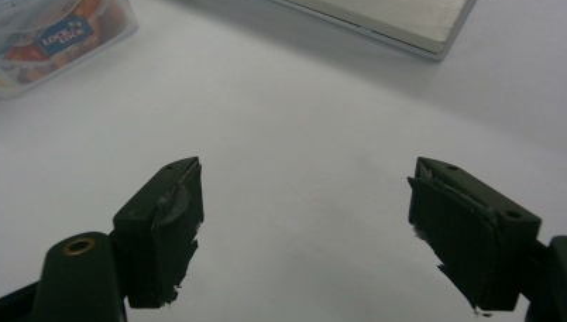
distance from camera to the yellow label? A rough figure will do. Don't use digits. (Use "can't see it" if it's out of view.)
can't see it
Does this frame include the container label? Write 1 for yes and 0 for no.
1
